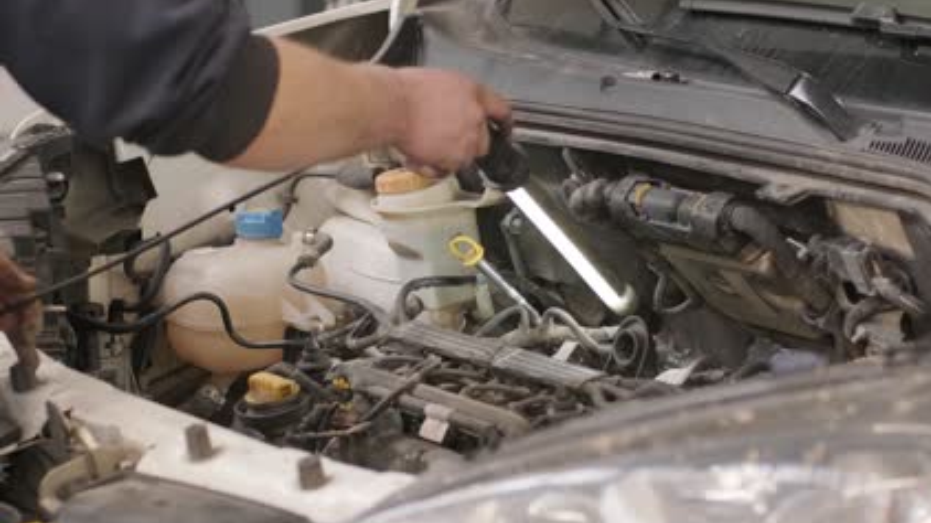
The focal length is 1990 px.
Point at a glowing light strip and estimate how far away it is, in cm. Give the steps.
Pixel: (572, 254)
Edges: (512, 190), (627, 312)
Size in the image = √((627 - 512)² + (312 - 190)²) = 168 px
Actual size ≈ 16.3 cm
Distance from the camera = focal length × actual size / size in the image = 1990 × 16.3 / 168 = 193.1 cm
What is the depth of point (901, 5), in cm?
176.9
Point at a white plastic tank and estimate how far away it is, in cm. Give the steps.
Pixel: (404, 241)
Edges: (320, 228), (477, 237)
Size in the image = √((477 - 320)² + (237 - 228)²) = 157 px
Actual size ≈ 15.7 cm
Distance from the camera = focal length × actual size / size in the image = 1990 × 15.7 / 157 = 199.0 cm
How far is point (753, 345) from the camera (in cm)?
192.8
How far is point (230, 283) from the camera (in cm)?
198.9
